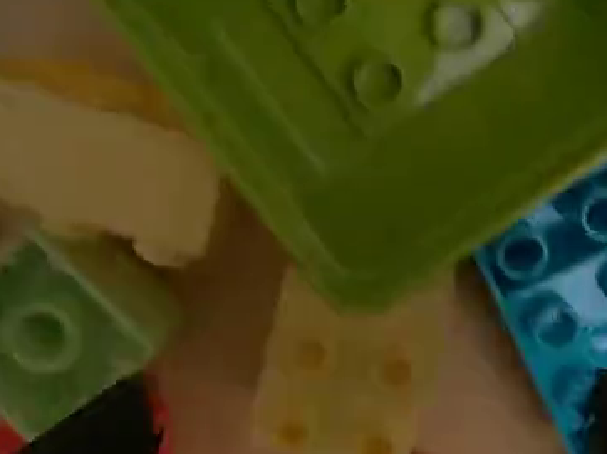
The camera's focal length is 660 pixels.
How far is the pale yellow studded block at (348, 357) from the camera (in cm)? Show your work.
True size ≈ 3.3 cm
Edges: (267, 340), (432, 376)
Size in pixels = √((432 − 267)² + (376 − 340)²) = 169 px
Distance = focal length × true size / size in pixels = 660 × 3.3 / 169 = 12.9 cm
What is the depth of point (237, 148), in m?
0.095
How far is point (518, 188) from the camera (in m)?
0.094
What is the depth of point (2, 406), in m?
0.123
